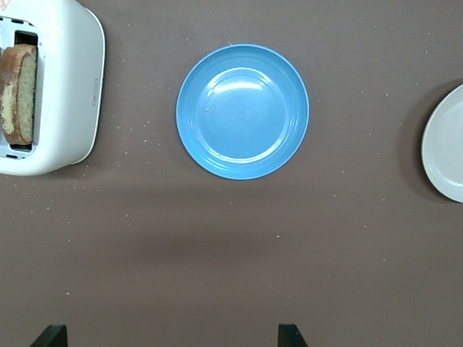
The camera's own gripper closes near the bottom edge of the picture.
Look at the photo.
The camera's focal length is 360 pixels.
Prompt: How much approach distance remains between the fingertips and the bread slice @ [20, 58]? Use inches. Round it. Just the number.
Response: 8

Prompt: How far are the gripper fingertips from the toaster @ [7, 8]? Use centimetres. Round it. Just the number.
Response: 38

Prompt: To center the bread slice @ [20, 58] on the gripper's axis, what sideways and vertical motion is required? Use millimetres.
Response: 166 to the left, then 183 up

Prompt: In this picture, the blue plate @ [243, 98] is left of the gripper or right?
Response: right

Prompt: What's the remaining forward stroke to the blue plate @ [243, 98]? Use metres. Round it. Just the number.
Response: 0.40

